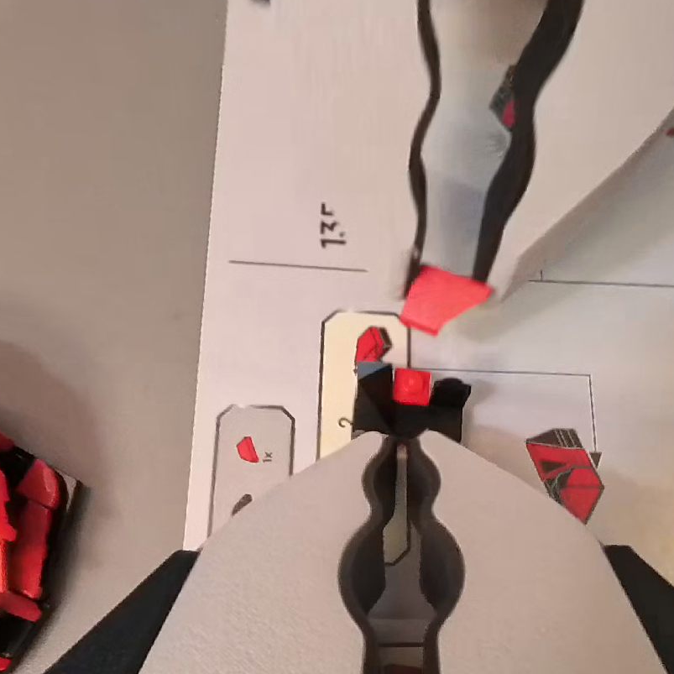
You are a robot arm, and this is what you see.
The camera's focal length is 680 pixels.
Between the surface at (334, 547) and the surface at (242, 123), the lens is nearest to the surface at (334, 547).
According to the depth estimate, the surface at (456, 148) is 186 millimeters from the camera.
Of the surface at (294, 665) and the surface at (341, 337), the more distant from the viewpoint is the surface at (341, 337).
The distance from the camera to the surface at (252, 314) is 165 millimeters.
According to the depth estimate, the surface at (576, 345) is 161 millimeters from the camera.
